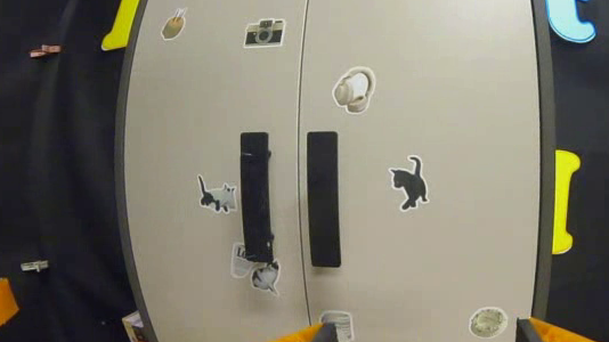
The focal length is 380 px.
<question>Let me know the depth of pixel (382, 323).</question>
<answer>Around 0.363 m</answer>
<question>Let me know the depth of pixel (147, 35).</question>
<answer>Around 0.438 m</answer>
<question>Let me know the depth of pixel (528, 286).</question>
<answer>Around 0.314 m</answer>
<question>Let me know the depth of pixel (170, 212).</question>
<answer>Around 0.431 m</answer>
